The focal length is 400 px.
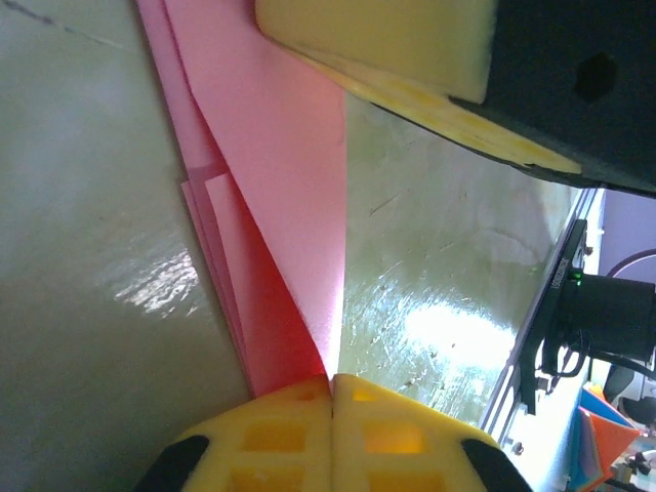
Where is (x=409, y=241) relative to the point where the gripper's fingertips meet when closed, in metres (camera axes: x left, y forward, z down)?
(-0.025, 0.032, -0.031)

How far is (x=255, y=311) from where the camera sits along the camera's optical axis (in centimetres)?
7.9

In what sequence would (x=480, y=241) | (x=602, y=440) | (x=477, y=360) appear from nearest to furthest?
(x=480, y=241) → (x=477, y=360) → (x=602, y=440)

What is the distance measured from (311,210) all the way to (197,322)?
1.32 inches

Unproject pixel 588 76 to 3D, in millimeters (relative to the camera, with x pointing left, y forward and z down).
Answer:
(-34, 52, -22)

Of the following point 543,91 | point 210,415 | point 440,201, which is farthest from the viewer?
point 440,201

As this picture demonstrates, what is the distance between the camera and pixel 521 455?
321mm

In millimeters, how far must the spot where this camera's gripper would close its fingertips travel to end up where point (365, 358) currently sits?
23

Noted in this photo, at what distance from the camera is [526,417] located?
12.73 inches

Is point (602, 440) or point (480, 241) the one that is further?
point (602, 440)

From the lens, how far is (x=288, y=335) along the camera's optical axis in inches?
3.41

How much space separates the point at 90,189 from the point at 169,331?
1.01 inches

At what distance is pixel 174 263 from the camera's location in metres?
0.07

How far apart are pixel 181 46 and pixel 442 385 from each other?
0.510 ft

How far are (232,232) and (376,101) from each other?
4.5cm

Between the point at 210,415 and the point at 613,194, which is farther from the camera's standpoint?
the point at 613,194

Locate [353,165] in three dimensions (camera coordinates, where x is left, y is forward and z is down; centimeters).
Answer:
(-0.6, 9.9, -2.0)

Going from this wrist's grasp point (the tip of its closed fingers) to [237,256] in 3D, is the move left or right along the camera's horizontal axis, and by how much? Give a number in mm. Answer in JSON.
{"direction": "left", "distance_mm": 18}

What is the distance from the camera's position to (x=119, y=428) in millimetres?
61

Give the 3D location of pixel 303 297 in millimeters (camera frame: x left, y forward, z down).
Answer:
(5, 89, 12)

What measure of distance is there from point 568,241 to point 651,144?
1.185ft

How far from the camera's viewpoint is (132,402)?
63 millimetres

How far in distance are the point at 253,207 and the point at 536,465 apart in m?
0.45

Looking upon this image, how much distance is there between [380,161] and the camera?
109mm

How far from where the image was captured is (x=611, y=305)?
12.02 inches

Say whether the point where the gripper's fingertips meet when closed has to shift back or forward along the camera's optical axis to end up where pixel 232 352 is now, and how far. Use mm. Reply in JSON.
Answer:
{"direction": "back", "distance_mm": 18}

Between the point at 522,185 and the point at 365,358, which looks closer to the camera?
the point at 365,358
